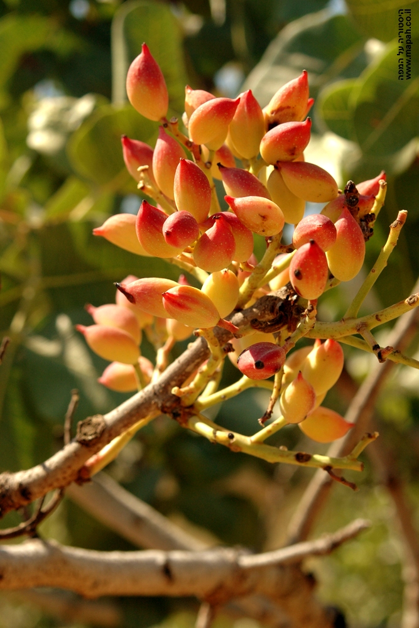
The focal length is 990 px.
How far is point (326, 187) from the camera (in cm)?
26.7
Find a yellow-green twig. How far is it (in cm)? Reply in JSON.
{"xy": [267, 449], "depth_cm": 26.3}
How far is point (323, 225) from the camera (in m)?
0.25
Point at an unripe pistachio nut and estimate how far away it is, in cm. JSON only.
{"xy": [147, 86], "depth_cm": 29.3}
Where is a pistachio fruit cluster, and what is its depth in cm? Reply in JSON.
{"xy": [228, 242], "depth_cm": 25.4}
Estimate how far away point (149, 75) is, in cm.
29.2
